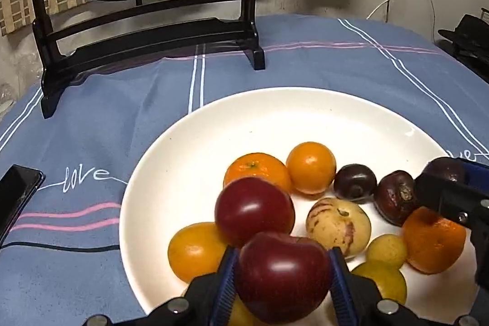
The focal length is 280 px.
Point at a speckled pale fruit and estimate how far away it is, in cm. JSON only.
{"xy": [339, 228], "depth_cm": 15.5}
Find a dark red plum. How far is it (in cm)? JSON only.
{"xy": [282, 278], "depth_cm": 9.1}
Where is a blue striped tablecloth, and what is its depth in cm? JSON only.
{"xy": [327, 62], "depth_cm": 38.6}
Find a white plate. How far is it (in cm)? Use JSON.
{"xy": [282, 112], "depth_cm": 26.2}
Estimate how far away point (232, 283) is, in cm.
10.1
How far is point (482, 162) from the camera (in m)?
0.25
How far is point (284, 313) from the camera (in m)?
0.09
